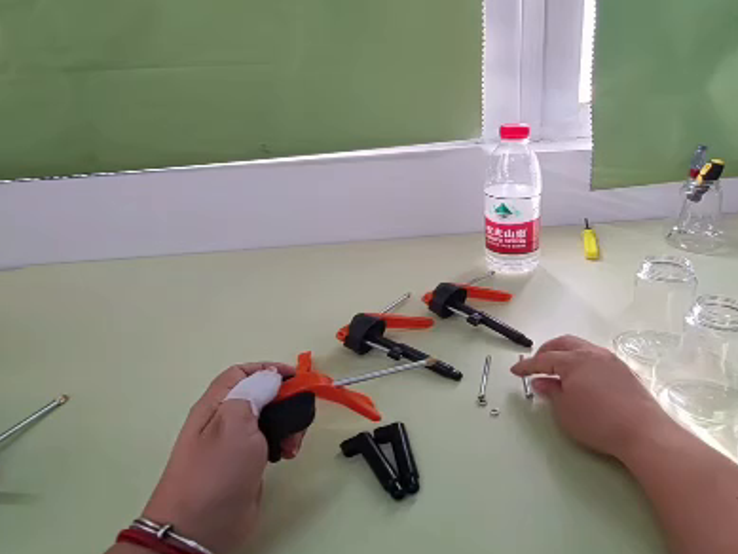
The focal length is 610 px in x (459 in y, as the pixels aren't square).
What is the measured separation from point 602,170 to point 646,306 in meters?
0.352

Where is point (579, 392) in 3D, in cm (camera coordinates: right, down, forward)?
(14.5, 10.0, 43.8)

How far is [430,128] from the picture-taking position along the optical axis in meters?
0.750

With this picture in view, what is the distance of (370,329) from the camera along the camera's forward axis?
1.887 ft

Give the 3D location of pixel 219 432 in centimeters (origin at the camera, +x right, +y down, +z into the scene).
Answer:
(-7.7, 10.5, 37.6)

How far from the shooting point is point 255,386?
40.1 centimetres

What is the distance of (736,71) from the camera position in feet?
2.322

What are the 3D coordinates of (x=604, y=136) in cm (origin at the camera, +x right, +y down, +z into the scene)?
(31.6, -24.6, 75.2)

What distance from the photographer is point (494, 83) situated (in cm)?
77.8

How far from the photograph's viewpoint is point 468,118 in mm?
741

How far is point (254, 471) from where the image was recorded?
37.7 cm

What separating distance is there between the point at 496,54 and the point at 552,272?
39.9 cm

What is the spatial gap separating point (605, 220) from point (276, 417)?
0.583 meters

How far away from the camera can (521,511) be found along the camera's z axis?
0.411m

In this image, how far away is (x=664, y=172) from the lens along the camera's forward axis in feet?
2.568
